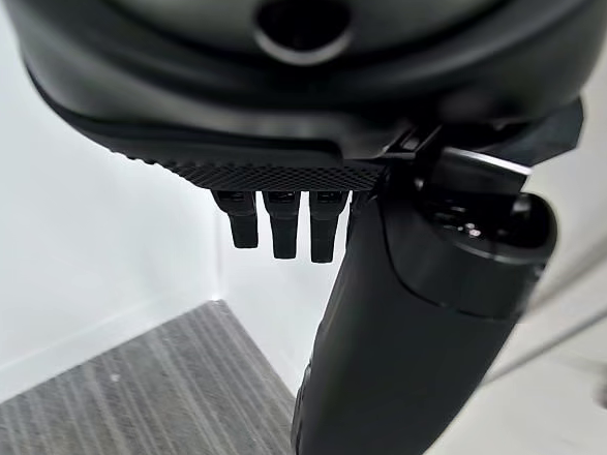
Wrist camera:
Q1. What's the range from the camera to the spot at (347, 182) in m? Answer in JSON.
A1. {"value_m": 0.076}

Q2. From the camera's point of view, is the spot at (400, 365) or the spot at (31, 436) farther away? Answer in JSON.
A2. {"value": "spot at (31, 436)"}

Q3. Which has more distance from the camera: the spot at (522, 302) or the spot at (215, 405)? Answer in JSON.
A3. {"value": "spot at (215, 405)"}

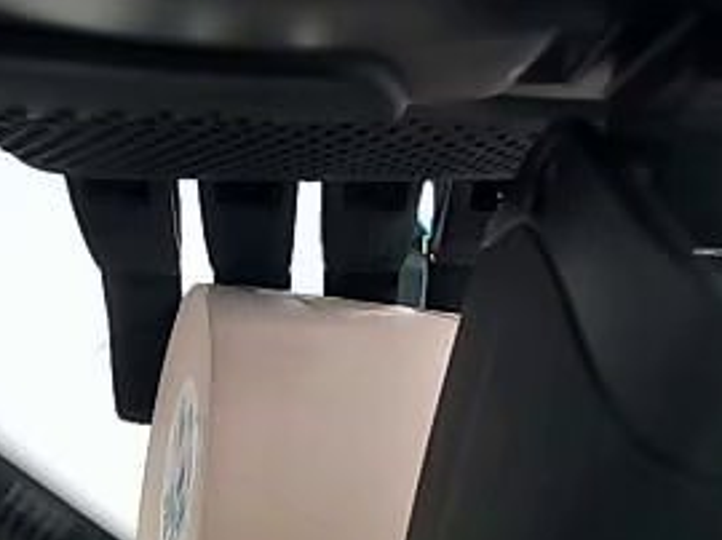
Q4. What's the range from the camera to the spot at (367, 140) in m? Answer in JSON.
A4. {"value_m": 0.094}

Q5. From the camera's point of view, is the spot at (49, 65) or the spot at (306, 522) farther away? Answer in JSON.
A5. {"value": "spot at (306, 522)"}

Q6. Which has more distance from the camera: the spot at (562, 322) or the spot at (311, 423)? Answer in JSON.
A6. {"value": "spot at (311, 423)"}

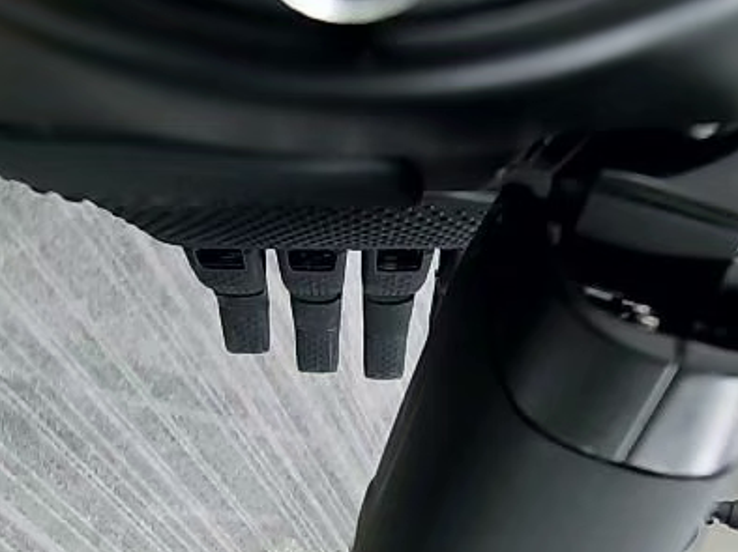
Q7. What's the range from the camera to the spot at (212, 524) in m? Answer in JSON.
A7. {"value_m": 0.753}

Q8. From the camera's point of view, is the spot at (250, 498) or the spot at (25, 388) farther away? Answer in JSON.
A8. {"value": "spot at (250, 498)"}

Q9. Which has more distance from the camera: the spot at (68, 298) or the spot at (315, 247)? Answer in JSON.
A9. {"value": "spot at (68, 298)"}

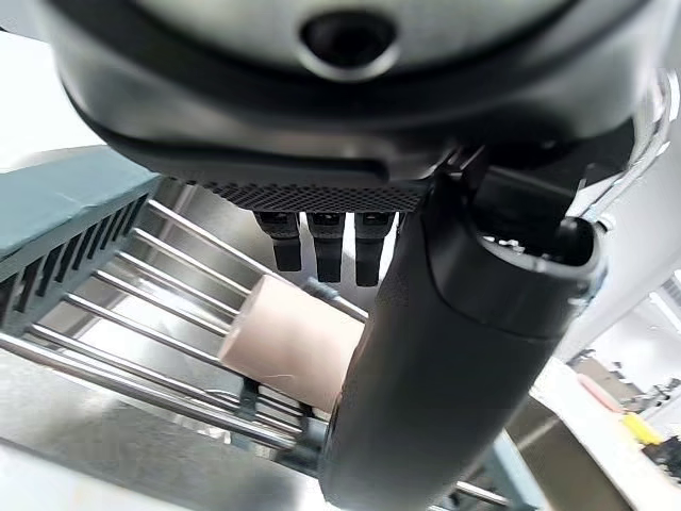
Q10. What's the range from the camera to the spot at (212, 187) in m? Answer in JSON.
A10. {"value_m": 0.069}

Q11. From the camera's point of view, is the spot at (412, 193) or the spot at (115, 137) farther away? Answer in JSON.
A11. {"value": "spot at (412, 193)"}

